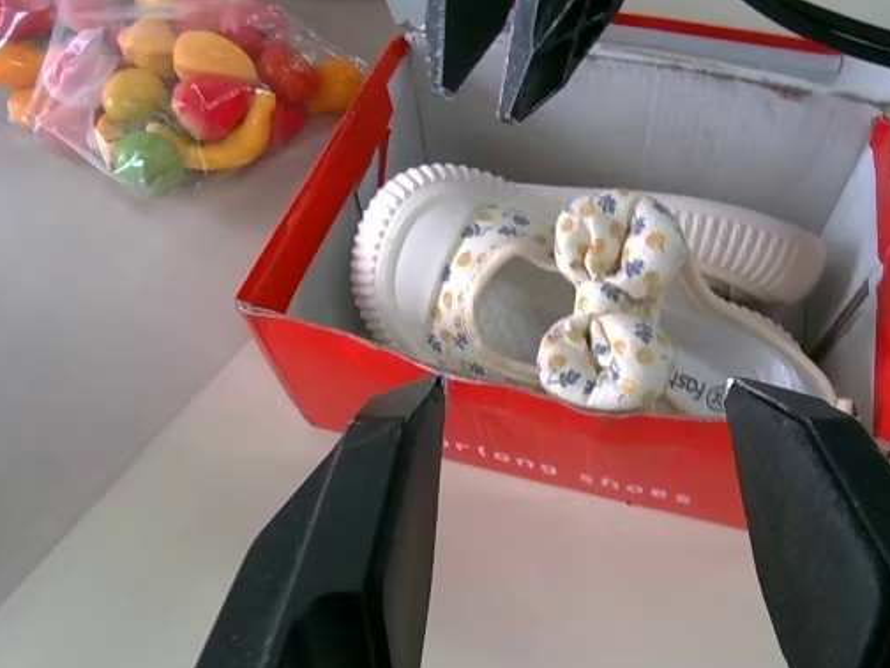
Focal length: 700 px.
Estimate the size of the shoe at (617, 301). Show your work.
True span ≈ 13.9 cm
Edge pixels: (353, 264), (774, 324)
Span in pixels = √((774 - 353)² + (324 - 264)²) = 425 px
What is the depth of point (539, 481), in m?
0.251
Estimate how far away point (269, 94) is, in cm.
32.7
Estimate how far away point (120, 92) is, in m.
0.311
